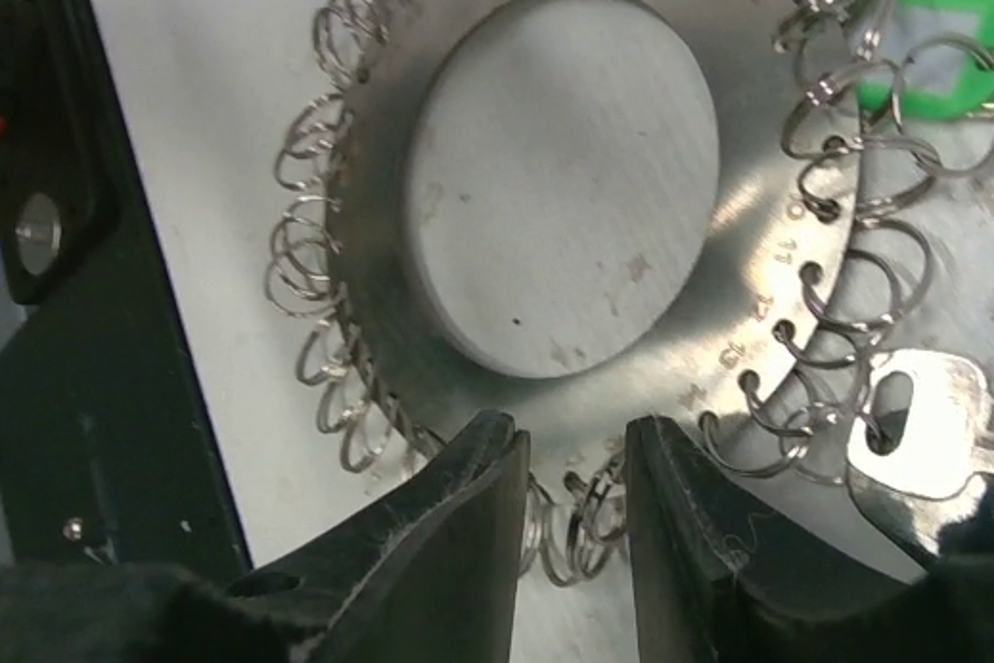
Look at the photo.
If the gripper shifted slightly right, as seen from its camera, would its distance to the green tag seen at (952, 83) become smaller or larger? Answer: smaller
Suppose the planner mirrors the frame horizontally. Which side, left or right, holds the green tag seen at (952, 83)? Answer: left
